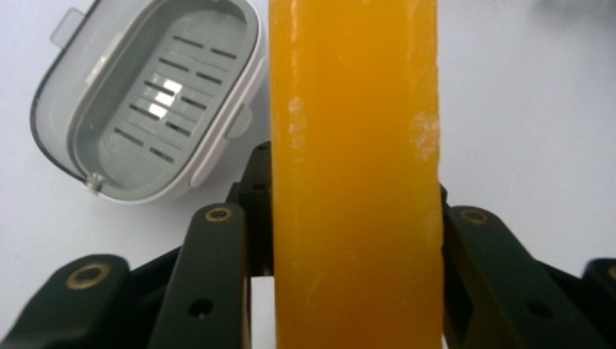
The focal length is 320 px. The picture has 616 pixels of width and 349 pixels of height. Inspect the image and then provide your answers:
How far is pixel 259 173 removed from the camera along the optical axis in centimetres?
9.6

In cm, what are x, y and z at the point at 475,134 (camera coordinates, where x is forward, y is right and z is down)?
(20.8, 11.1, -2.7)

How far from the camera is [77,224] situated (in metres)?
0.202

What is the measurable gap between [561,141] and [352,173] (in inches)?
8.36

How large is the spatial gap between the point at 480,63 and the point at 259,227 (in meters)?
0.207

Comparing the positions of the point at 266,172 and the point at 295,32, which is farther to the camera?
the point at 266,172

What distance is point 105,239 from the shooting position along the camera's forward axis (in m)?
0.201

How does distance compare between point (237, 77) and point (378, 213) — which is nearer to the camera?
point (378, 213)

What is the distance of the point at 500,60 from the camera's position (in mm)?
217

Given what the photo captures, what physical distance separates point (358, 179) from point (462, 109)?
175mm

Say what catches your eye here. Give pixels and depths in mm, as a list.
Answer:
- soap bar [355,167]: 69 mm
- slotted grey insert [156,93]: 181 mm

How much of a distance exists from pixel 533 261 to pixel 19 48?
1.037 feet

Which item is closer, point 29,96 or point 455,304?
point 455,304

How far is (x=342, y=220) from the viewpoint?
0.069 m

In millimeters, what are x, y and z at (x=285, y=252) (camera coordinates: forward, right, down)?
(71, -5, 17)

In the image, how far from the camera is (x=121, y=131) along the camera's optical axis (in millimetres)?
182

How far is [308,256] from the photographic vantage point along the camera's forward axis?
6.9cm

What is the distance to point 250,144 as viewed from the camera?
210 mm
